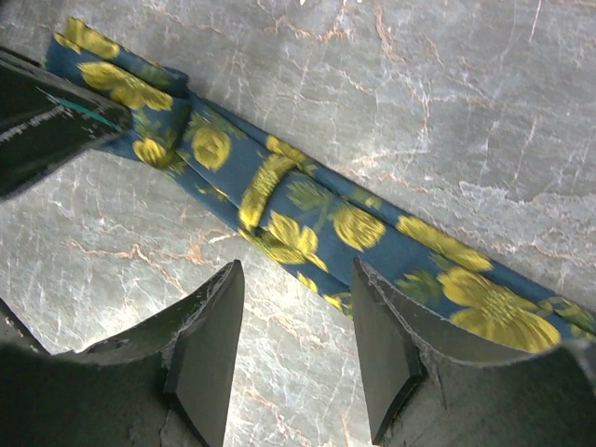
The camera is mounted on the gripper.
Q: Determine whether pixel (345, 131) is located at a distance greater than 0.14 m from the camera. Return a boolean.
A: true
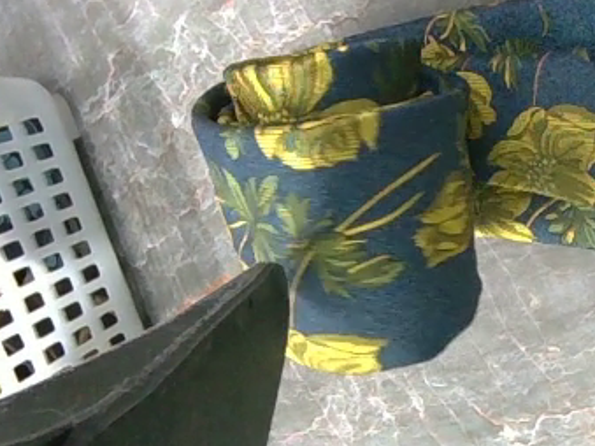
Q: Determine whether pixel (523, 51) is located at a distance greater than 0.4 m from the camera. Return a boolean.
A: false
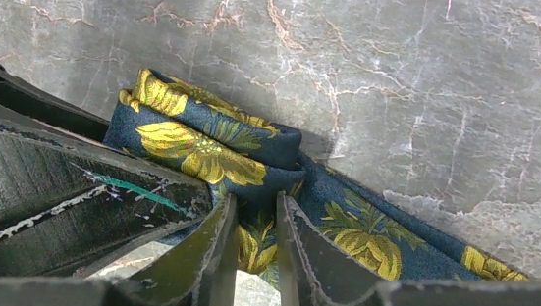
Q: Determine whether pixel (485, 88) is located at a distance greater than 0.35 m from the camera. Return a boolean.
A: false
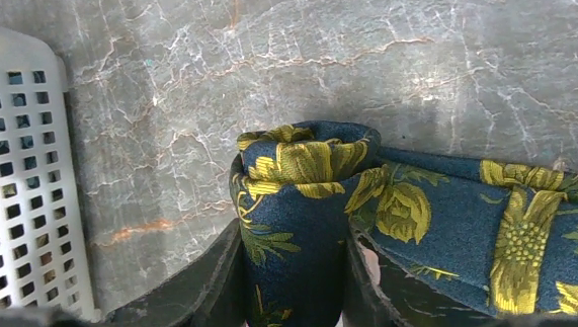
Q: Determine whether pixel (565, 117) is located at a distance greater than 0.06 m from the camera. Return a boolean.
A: true
